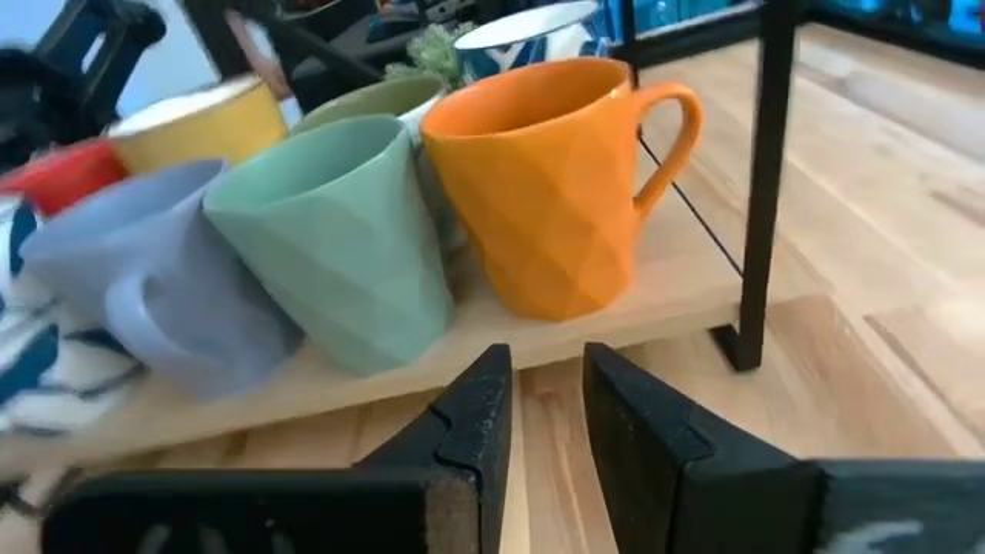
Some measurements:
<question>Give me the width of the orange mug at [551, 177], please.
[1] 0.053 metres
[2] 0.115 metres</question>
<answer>[2] 0.115 metres</answer>
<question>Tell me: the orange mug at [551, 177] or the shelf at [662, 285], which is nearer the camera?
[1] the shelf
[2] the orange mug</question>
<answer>[2] the orange mug</answer>
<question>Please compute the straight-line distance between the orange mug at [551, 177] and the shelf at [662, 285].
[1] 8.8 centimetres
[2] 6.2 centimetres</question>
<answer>[1] 8.8 centimetres</answer>
